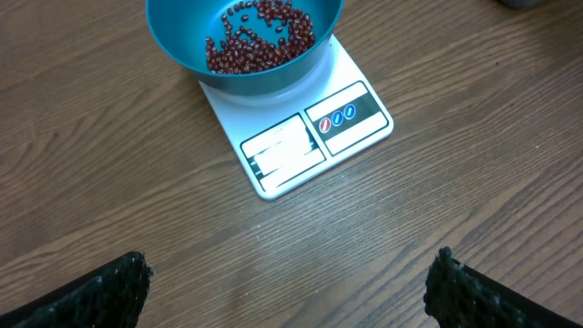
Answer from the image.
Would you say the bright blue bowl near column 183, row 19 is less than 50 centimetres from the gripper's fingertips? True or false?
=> True
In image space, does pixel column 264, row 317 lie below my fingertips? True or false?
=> True
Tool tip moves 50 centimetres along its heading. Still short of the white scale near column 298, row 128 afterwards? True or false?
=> False
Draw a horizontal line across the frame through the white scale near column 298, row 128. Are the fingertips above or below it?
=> Below
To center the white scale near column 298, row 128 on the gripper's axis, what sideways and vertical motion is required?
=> Right: 0.6 centimetres; down: 2.5 centimetres
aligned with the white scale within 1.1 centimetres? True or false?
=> False
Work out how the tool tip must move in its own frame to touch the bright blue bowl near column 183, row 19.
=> Left: 10.6 centimetres; up: 7.3 centimetres; forward: 24.7 centimetres
